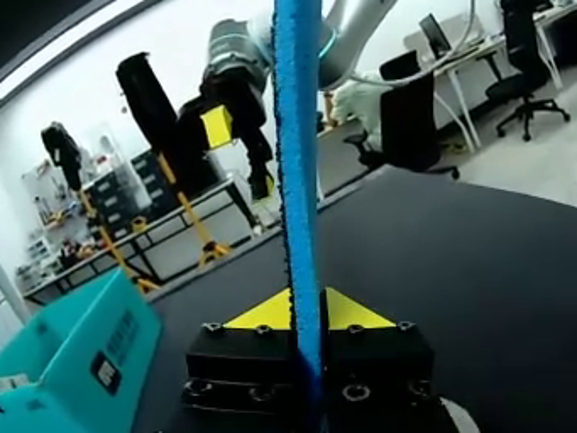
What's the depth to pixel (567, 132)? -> 2.0 m
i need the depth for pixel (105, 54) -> 2.8 m
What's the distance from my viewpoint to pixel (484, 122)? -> 3.2 m
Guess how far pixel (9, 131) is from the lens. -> 2.8 m
